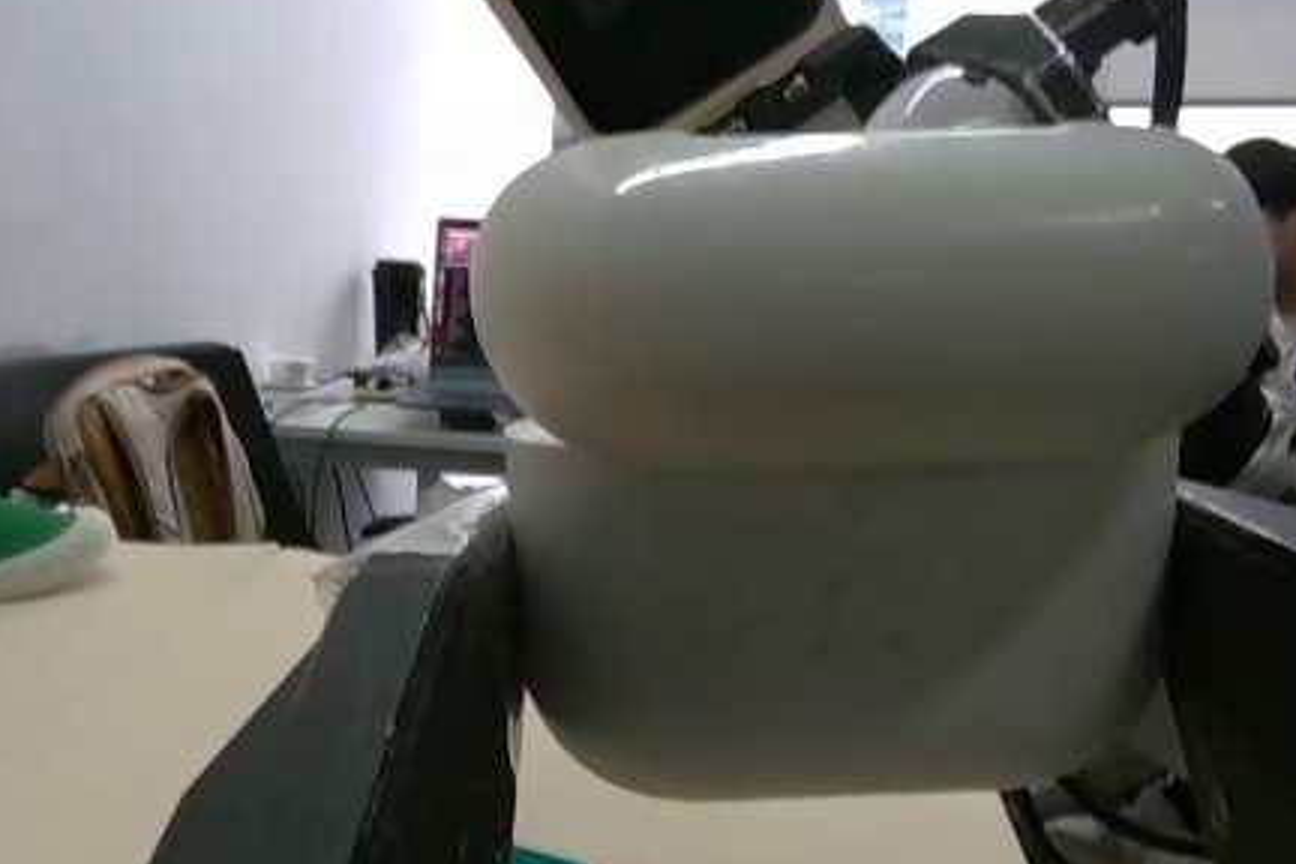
[request] the glossy white case seen at (874,496) how wide
[a] 5.2 cm [b] 9.4 cm
[reply] [a] 5.2 cm
